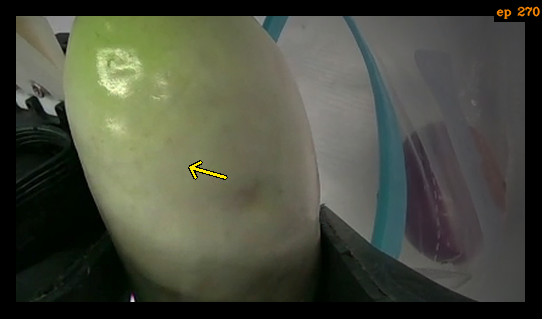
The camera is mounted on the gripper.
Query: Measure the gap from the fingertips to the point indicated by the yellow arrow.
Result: 5.8 cm.
